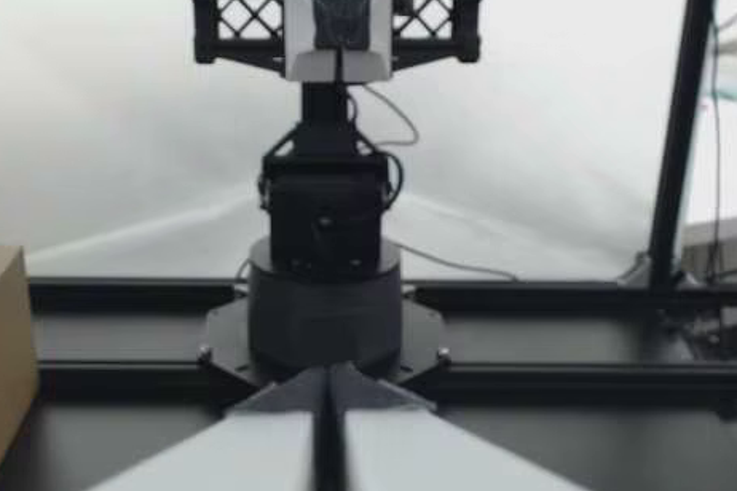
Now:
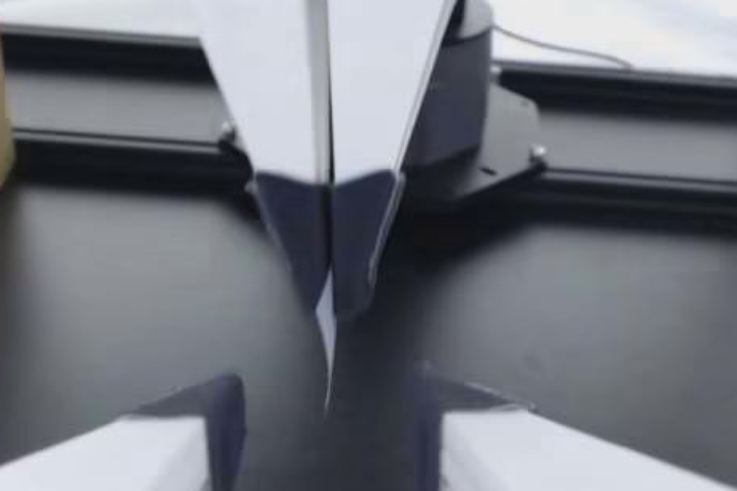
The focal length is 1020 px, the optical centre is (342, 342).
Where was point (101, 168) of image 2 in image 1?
[106, 387]
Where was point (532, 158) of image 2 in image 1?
[438, 357]
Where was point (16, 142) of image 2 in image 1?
[41, 372]
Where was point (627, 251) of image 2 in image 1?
[516, 422]
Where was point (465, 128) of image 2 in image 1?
[386, 338]
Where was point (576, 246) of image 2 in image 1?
[477, 421]
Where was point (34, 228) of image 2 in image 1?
[59, 437]
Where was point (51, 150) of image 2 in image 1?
[67, 376]
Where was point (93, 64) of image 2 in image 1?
[91, 304]
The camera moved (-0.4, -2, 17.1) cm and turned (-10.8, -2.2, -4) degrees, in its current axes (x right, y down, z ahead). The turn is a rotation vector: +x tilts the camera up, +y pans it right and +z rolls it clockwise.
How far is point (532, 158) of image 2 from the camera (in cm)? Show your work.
Same point in image 1: (438, 357)
Lens distortion: small
Without the rotation = (438, 357) rotated by (10.8, 2.2, 4) degrees = (485, 171)
Disparity in x = 485 - 532 = -47 px
Pixels from centre = 485 - 342 = 143 px
Depth = (focal length × move right - pixels from centre × move ahead) / disparity = (1020 × (-0.4) - 143 × 17.1) / (-47) = (-408 - 2445.3) / (-47) = -2853.3 / (-47) = 60.7 cm
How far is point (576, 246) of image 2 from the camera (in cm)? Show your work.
Same point in image 1: (477, 421)
Lens distortion: small
Without the rotation = (477, 421) rotated by (10.8, 2.2, 4) degrees = (518, 239)
Disparity in x = 518 - 576 = -58 px
Pixels from centre = 518 - 342 = 176 px
Depth = (focal length × move right - pixels from centre × move ahead) / disparity = (1020 × (-0.4) - 176 × 17.1) / (-58) = (-408 - 3009.6) / (-58) = -3417.6 / (-58) = 58.9 cm
